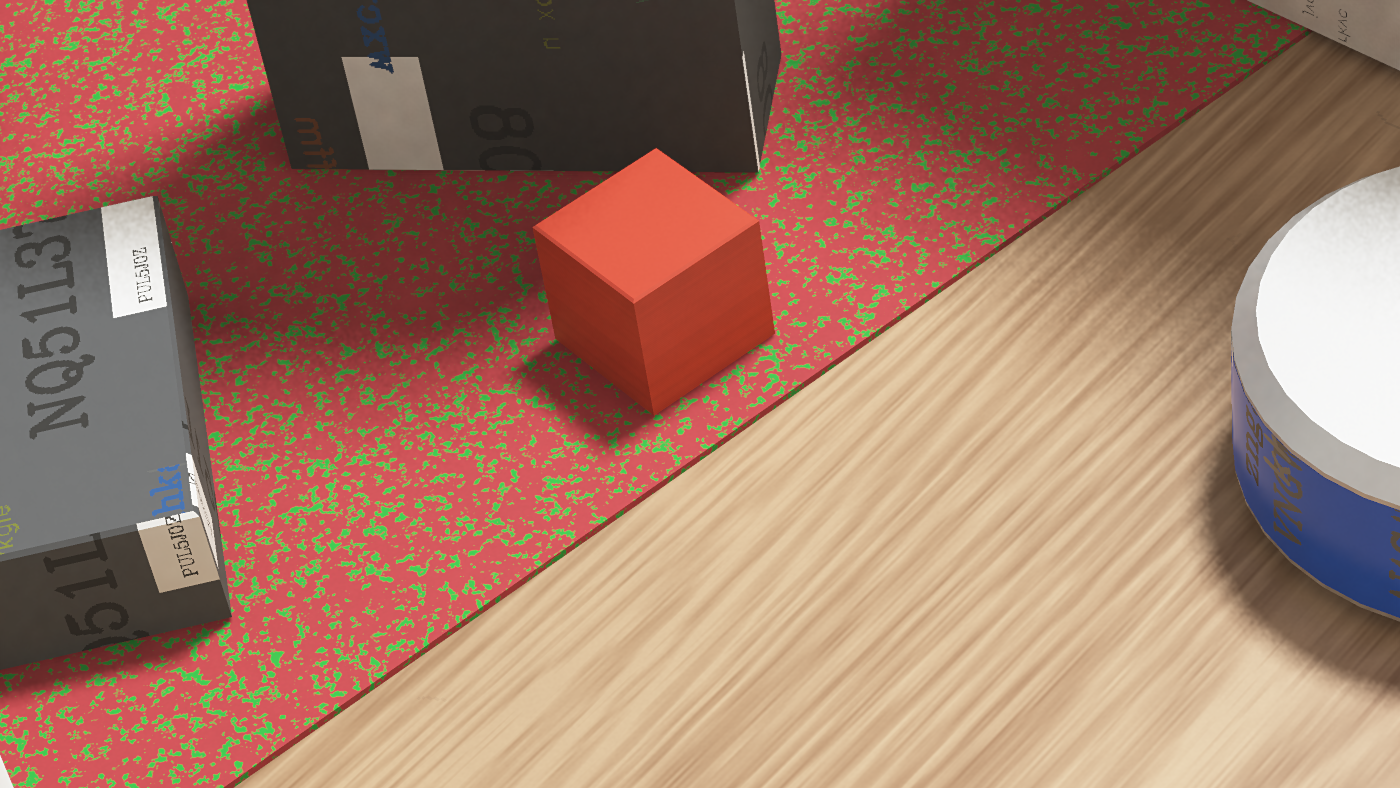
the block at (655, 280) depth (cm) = 59.1
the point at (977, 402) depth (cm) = 60.4
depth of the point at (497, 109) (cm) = 64.8
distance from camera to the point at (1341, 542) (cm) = 54.8
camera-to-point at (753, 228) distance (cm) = 60.0
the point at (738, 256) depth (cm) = 60.1
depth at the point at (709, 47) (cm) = 63.0
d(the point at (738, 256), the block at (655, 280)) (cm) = 1.8
